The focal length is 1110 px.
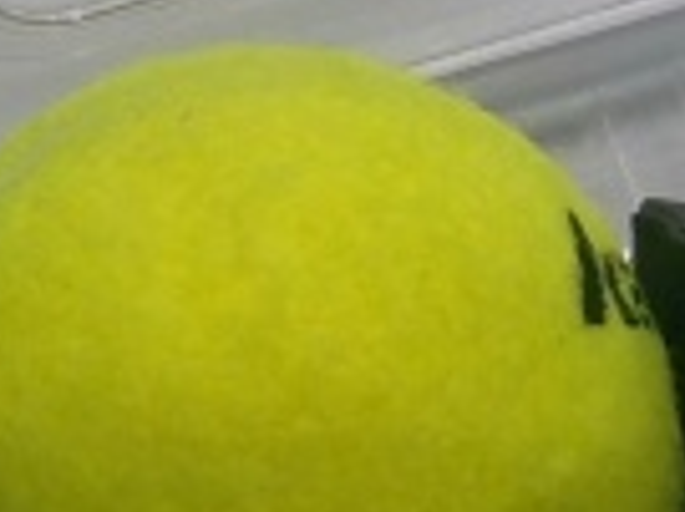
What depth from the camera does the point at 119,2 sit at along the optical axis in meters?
0.148

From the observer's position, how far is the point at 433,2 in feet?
0.497

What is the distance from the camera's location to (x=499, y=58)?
0.149m

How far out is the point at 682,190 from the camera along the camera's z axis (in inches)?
5.68

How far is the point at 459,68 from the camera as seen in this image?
0.148m

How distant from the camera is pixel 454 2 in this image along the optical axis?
15.2cm

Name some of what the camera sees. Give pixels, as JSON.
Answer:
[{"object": "yellow tennis ball", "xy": [261, 448]}]

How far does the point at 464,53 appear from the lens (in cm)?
14.9

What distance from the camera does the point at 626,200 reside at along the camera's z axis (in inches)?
5.64
